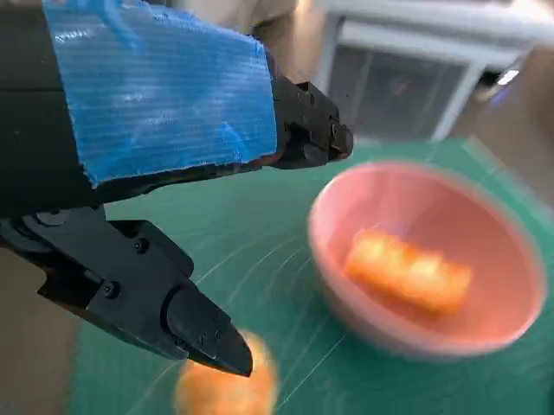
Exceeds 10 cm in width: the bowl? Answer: Yes.
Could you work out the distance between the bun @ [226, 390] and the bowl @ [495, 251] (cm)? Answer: Roughly 27.2 cm in a straight line.
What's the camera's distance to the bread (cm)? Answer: The camera is 29.2 cm from the bread.
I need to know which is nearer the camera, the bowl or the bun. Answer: The bun.
